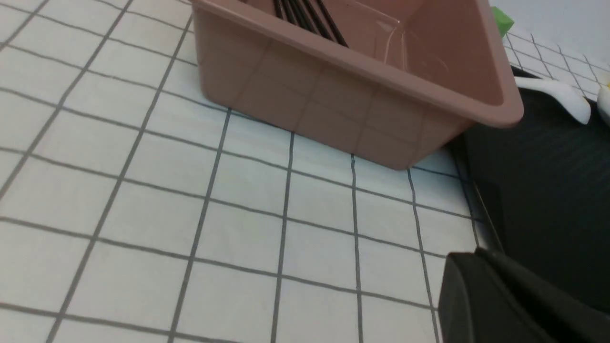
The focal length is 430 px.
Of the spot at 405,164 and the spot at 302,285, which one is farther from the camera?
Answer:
the spot at 405,164
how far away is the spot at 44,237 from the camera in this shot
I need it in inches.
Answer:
8.2 in
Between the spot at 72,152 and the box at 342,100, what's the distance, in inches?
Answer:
6.4 in
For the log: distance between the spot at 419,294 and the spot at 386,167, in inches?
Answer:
4.1 in
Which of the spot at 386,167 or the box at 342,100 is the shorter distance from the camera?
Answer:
the box at 342,100
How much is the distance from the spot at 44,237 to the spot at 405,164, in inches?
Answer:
9.2 in
